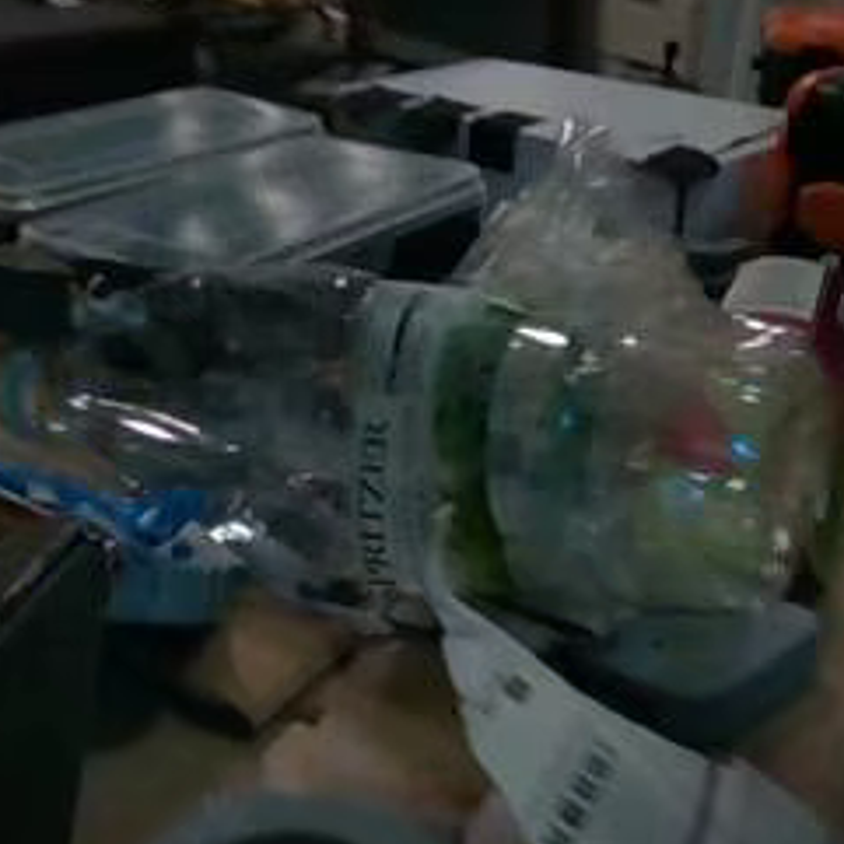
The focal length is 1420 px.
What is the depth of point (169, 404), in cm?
35.7
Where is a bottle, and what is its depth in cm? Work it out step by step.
Position in the image: (365, 422)
Opposite edges: (386, 615), (427, 285)
Size in the image = sqrt((427 - 386)**2 + (615 - 285)**2) = 333 px
Actual size ~ 7.5 cm
Depth = focal length * actual size / size in the image = 1420 * 7.5 / 333 = 32.0 cm
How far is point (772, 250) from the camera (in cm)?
51.6
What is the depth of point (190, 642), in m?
0.307
